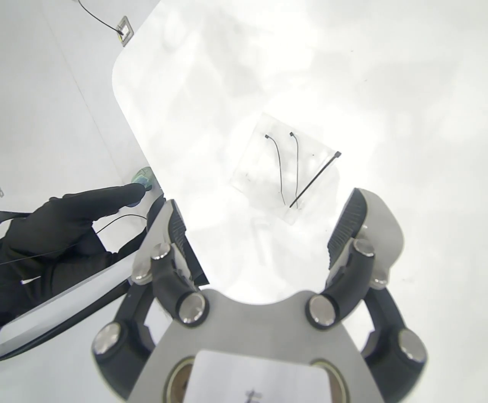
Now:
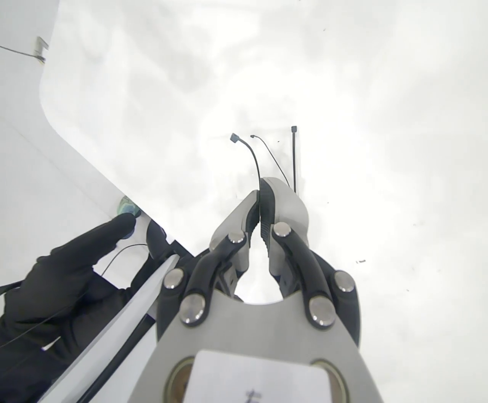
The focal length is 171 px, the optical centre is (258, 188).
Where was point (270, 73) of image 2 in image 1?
[309, 101]
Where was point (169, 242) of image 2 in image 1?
hidden
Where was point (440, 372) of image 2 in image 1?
out of view
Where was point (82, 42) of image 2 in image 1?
[164, 32]
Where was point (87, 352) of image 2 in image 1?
[65, 294]
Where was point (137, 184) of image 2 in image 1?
[163, 159]
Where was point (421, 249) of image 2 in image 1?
[405, 305]
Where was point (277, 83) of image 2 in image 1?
[313, 110]
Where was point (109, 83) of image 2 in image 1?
[173, 70]
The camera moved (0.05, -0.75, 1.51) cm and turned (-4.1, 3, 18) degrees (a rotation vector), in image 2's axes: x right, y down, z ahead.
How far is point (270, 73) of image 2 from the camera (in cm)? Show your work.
In image 1: (309, 101)
Lens distortion: small
Without the rotation = (309, 101) rotated by (4.1, -3, -18) degrees = (269, 75)
Parallax in y = 75 - 73 = 2 px, too small to triangulate
Depth by eye ≈ 17.8 cm
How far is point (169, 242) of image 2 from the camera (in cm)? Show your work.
In image 1: hidden, so can't triangulate
Depth by eye ≈ 73.8 cm
